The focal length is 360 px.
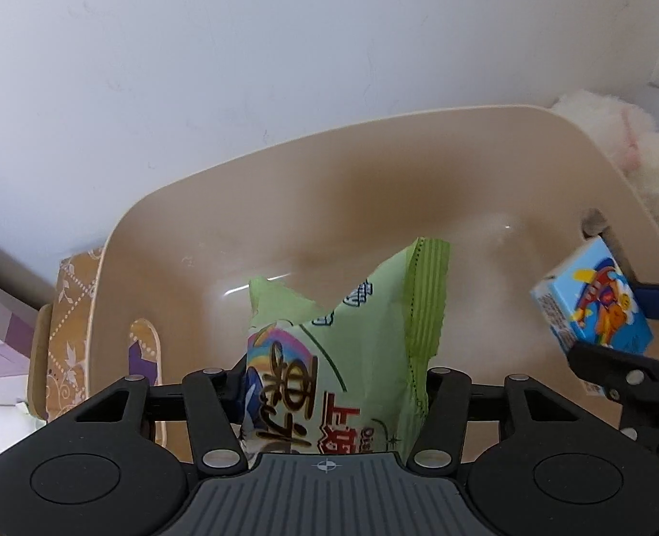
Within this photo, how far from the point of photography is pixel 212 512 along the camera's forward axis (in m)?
0.05

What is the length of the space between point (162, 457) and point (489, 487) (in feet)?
0.20

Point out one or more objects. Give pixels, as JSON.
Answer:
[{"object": "beige bin", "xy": [377, 185]}]

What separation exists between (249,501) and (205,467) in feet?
0.04

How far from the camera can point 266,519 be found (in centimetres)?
4.6

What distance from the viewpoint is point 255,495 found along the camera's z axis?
0.165 feet

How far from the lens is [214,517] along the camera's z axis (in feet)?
0.15

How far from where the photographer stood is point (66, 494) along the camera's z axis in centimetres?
4.0

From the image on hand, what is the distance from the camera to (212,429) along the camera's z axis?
2.70 inches

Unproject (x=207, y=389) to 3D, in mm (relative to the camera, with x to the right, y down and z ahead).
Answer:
(-32, 32, 86)

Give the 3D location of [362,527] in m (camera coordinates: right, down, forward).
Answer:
(0.005, 0.041, 0.045)

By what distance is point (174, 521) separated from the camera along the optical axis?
0.04 meters

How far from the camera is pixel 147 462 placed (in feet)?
0.18

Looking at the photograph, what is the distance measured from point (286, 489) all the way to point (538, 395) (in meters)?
0.07

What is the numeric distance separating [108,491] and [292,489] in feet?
0.11
